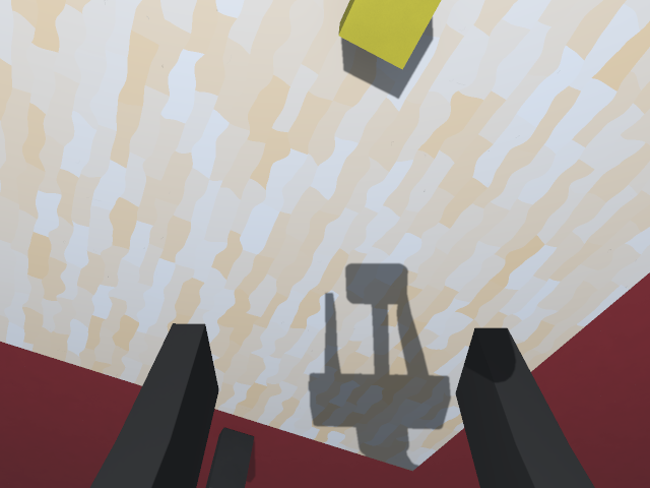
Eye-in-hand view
distance between point (259,229) and the block at (387,26) ... 22.8 centimetres
larger camera distance point (633,403) or the block at (387,26) ... point (633,403)
closer to viewer point (441,314) vs point (40,466) ... point (441,314)
farther one between point (34,207) and point (259,106) ... point (34,207)
point (259,229) z-depth ... 45.2 centimetres
